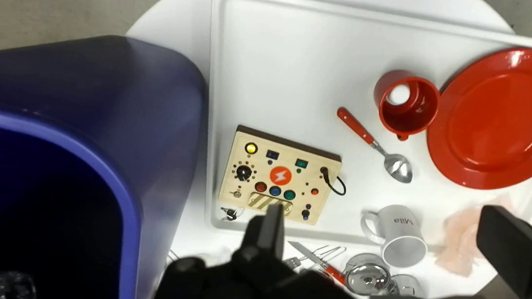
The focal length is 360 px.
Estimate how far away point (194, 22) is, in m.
0.549
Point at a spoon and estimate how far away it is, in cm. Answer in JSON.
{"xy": [397, 164], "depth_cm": 65.9}
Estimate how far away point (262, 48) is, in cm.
56.8
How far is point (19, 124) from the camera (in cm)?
22.3
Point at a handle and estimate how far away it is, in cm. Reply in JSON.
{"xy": [345, 116], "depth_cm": 61.3}
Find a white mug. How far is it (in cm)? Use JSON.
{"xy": [397, 234], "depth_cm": 64.5}
